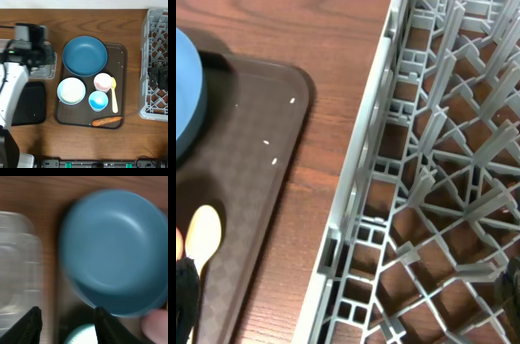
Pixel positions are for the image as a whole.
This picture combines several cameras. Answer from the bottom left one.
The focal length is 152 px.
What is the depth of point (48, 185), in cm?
28.2
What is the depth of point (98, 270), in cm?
27.9
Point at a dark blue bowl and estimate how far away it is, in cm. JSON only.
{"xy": [121, 256], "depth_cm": 29.1}
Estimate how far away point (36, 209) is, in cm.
27.1
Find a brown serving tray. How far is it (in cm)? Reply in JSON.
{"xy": [72, 309], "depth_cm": 26.1}
